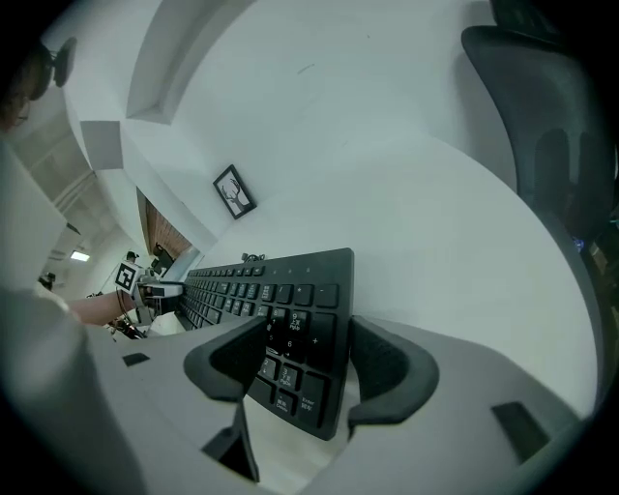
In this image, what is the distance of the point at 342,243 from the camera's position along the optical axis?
0.18 metres

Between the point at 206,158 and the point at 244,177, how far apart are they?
21.1 centimetres

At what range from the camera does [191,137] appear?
438 millimetres

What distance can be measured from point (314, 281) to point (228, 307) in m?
0.10

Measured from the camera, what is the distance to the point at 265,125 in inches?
14.48

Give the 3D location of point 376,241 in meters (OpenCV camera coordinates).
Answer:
(0.075, -0.003, 0.153)

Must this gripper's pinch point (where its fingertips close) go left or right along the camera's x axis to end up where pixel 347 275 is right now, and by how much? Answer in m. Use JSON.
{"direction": "right", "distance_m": 0.035}

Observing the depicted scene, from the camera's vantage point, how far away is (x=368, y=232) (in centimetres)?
16.7

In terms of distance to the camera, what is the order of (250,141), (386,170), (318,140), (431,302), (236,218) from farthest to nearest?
(236,218)
(250,141)
(318,140)
(386,170)
(431,302)

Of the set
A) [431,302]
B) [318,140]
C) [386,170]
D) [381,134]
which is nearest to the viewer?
[431,302]

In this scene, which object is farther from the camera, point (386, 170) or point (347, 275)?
point (386, 170)

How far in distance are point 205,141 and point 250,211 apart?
352 mm

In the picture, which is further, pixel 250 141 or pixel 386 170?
pixel 250 141

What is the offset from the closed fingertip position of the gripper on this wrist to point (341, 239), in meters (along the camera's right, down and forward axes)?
(0.049, -0.059, 0.079)

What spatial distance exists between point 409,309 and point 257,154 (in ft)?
1.87

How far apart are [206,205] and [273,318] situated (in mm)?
653

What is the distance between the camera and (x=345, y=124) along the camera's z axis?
31.7 centimetres

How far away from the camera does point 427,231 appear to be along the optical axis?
12.4 cm

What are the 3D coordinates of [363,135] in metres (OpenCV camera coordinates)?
(0.145, -0.289, 0.327)

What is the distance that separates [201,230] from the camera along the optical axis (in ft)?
1.93

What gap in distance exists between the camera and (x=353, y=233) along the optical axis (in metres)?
0.18

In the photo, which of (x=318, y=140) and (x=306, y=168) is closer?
(x=318, y=140)

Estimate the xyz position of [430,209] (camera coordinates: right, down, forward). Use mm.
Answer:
(138, -39, 136)

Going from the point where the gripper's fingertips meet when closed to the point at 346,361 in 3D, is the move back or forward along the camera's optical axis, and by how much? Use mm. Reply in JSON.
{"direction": "back", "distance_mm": 25}

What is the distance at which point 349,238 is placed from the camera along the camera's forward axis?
0.18m

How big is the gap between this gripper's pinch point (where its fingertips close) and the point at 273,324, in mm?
26

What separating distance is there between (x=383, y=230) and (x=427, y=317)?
0.335 feet
